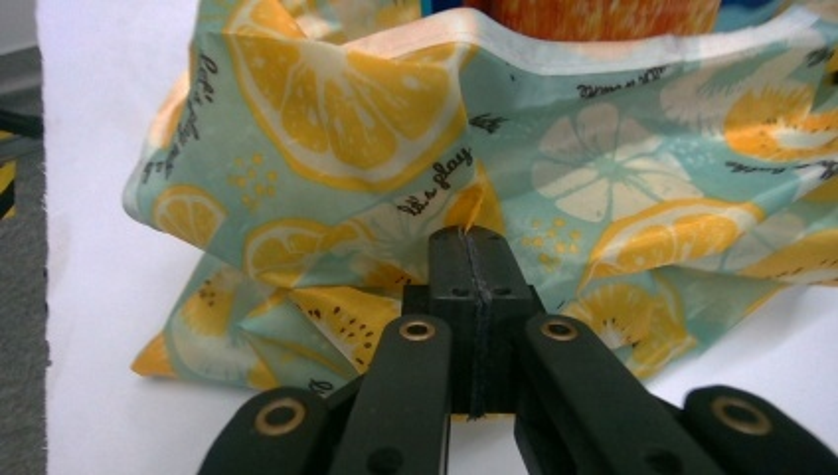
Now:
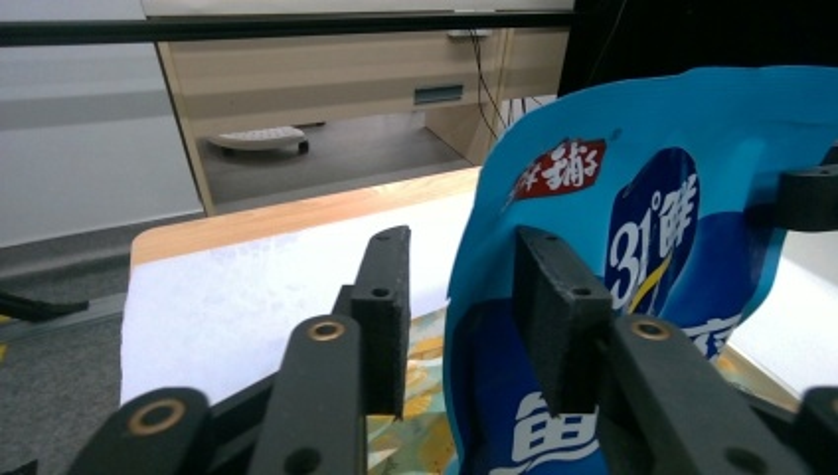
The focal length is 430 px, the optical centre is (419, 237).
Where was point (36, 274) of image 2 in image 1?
[21, 92]
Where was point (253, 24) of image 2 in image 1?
out of view
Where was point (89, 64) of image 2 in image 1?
out of view
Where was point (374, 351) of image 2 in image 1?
on the gripper
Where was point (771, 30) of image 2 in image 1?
out of view
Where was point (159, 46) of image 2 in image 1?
out of view
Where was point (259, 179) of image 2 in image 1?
out of view
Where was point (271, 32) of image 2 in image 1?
out of view
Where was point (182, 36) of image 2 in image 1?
out of view
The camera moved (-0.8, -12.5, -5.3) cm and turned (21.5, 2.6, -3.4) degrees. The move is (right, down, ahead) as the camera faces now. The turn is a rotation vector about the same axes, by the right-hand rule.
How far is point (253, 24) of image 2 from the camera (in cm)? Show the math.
Match in image 1: out of view, so can't triangulate
Estimated depth ≈ 95.8 cm
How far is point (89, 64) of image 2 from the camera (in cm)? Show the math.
Match in image 1: out of view, so can't triangulate
Estimated depth ≈ 109.9 cm
